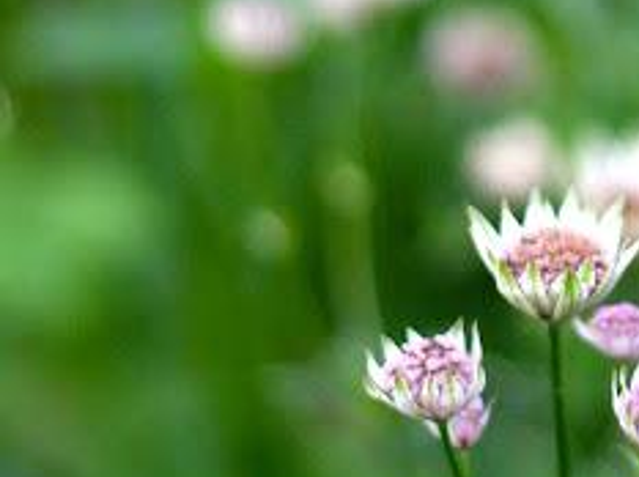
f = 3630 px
A grasp on the purple flower @ x=429, y=374 requires a jaw opening of about 0.7 in.
Measured from the camera, the purple flower @ x=429, y=374 is 23.1 in away.
